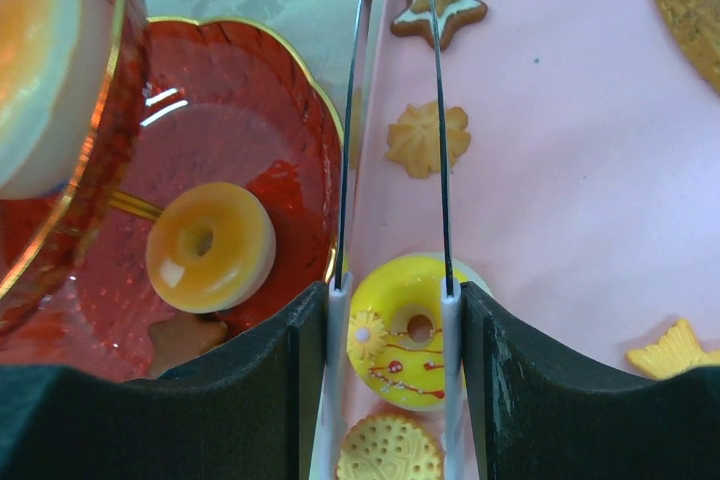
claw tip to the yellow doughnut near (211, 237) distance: 11.5 cm
